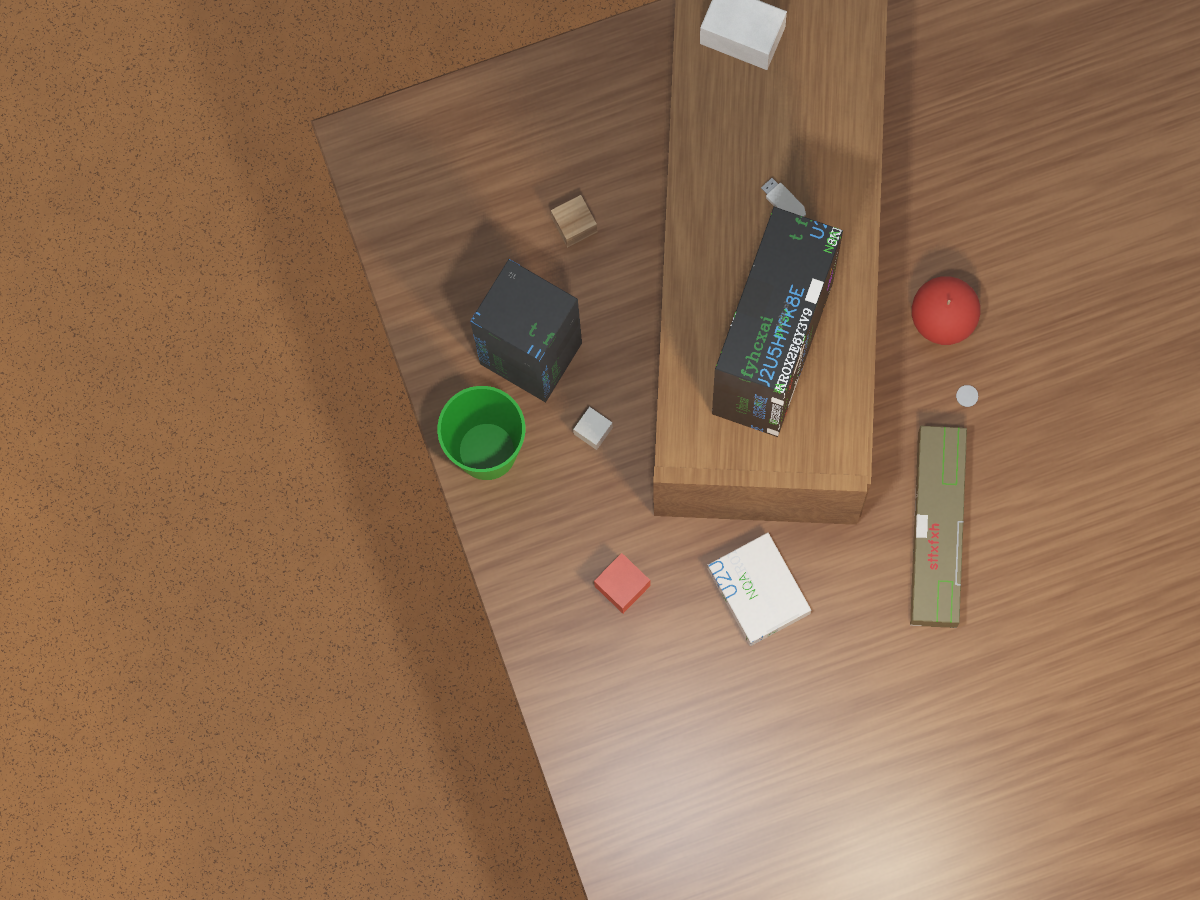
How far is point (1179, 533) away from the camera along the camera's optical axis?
3.635 metres

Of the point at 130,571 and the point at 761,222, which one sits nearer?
the point at 761,222

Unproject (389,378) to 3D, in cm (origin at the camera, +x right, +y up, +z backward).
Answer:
(-25.4, 8.6, -455.2)

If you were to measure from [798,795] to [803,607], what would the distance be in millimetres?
179

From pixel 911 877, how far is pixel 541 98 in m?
0.844

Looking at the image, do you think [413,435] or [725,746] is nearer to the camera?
[725,746]

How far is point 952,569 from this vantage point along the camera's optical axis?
359.6cm

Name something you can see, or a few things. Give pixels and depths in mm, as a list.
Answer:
- block (744, 30): 3486 mm

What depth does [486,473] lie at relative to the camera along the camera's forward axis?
356.3cm

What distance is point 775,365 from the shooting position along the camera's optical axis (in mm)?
3273

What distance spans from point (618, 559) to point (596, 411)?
0.486ft

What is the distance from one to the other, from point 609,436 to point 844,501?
0.269 meters

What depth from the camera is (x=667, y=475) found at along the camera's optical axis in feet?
11.369

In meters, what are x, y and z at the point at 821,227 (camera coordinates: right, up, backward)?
(0.193, 0.194, -3.295)

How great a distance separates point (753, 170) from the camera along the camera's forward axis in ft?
11.539

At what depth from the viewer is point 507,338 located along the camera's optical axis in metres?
3.480

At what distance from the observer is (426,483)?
14.856 feet
